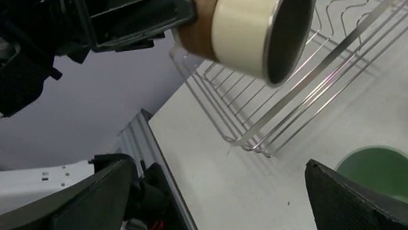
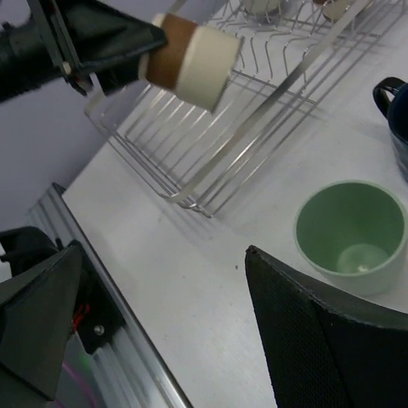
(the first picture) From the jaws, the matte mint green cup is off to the right as seen in the photo.
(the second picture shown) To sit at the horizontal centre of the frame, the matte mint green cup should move left.
